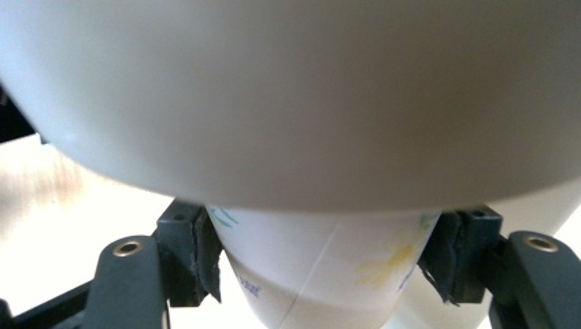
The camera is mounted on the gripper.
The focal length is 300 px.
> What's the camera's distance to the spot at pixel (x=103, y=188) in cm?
28.5 cm
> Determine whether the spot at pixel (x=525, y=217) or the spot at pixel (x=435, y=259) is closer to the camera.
the spot at pixel (x=435, y=259)
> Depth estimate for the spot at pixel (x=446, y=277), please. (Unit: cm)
7.6 cm
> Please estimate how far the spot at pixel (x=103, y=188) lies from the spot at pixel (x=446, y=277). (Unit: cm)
30.3 cm
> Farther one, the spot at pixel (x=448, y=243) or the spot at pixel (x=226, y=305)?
the spot at pixel (x=226, y=305)
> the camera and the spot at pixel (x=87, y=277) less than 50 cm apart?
yes
